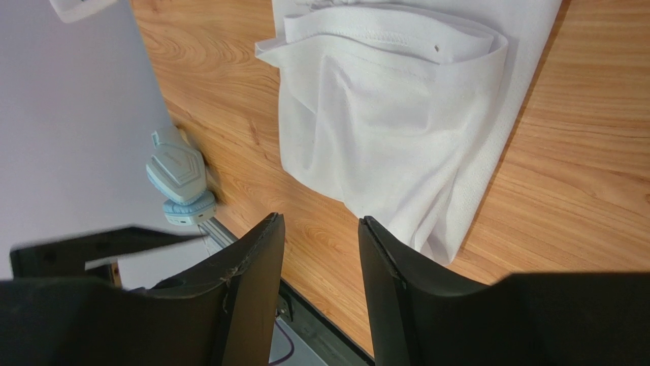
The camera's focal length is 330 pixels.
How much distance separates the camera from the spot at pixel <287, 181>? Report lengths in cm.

around 40.8 centimeters

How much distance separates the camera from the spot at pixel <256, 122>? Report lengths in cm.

around 40.2 centimeters

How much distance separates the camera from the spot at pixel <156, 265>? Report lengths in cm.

around 83.3 centimeters

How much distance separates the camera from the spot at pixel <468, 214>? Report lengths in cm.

around 22.9 centimeters

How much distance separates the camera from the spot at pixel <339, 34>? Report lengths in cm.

around 24.4 centimeters

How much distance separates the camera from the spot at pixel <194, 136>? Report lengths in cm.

around 59.1 centimeters

